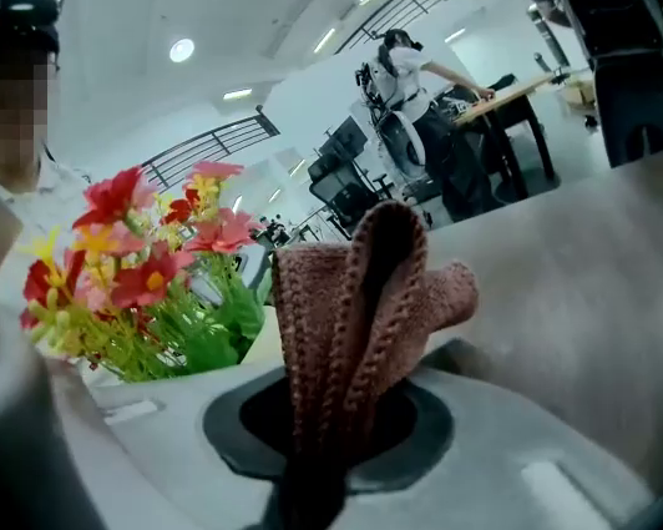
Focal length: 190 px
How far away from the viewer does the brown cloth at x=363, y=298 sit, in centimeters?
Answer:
Depth: 6.4 cm.
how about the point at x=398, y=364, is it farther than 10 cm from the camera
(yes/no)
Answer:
No
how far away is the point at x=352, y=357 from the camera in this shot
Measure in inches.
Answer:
Depth: 2.4 in.
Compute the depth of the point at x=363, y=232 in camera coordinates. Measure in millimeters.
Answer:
I'd estimate 60 mm.
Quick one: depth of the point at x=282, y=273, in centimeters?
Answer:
Depth: 7.1 cm.
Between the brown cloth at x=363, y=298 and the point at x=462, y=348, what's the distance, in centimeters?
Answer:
Roughly 8.4 cm in a straight line.
